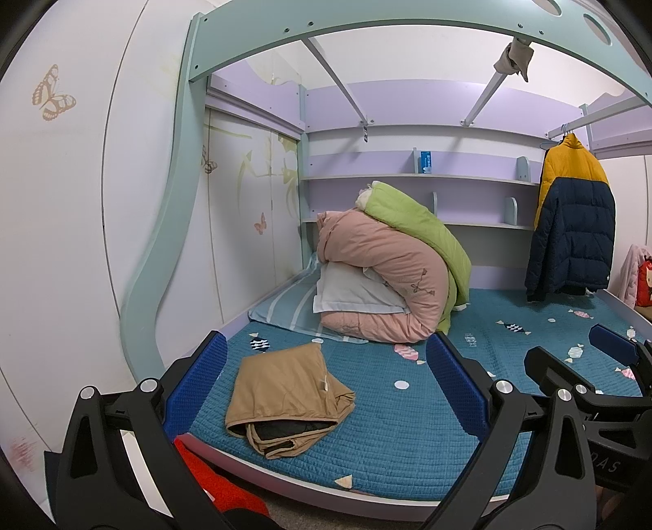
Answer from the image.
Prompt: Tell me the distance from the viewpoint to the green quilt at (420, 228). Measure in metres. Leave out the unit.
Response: 0.907

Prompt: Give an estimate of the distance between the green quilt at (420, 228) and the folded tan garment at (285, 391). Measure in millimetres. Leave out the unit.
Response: 743

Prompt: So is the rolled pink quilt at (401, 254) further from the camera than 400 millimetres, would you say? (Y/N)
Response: Y.

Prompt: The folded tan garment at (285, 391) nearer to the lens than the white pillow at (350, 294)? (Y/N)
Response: Y.

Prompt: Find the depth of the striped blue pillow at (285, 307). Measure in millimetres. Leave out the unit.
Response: 1019

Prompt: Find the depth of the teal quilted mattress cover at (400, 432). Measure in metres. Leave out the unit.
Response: 0.473

